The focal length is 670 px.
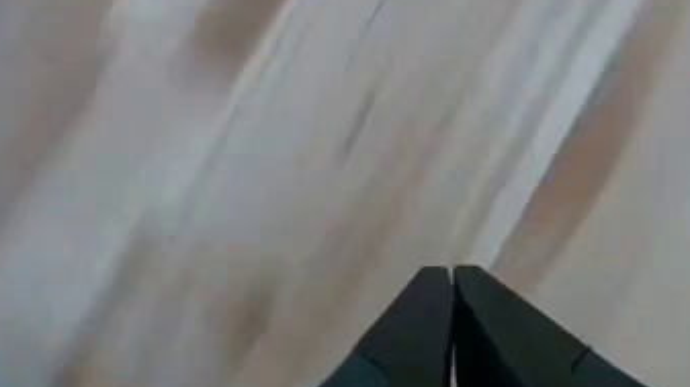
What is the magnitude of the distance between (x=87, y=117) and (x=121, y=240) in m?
0.037

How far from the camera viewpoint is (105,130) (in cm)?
19.4

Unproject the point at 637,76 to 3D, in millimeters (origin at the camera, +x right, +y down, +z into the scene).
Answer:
(85, -34, 186)

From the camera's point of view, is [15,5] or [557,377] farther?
[15,5]

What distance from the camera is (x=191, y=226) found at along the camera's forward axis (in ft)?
0.621

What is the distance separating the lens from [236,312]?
0.186 metres

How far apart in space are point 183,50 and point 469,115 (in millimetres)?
85

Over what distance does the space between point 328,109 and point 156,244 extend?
2.40 inches

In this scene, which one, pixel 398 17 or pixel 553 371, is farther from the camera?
pixel 398 17

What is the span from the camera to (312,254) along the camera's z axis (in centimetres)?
18.6

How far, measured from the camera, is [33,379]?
187 mm

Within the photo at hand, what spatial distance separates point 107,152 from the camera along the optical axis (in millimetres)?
193

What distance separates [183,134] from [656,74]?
5.41 inches

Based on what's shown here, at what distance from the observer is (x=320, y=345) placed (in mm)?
183

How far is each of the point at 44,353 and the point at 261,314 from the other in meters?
0.060

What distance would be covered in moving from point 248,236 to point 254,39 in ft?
0.187

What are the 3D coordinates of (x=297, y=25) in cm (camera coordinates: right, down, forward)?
(-1.3, -4.9, 19.4)

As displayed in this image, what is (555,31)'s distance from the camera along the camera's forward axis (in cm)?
18.9

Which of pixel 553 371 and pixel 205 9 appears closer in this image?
pixel 553 371

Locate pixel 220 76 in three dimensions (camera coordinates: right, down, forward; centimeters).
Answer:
(-3.6, -3.4, 19.4)

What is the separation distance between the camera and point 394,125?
189 millimetres
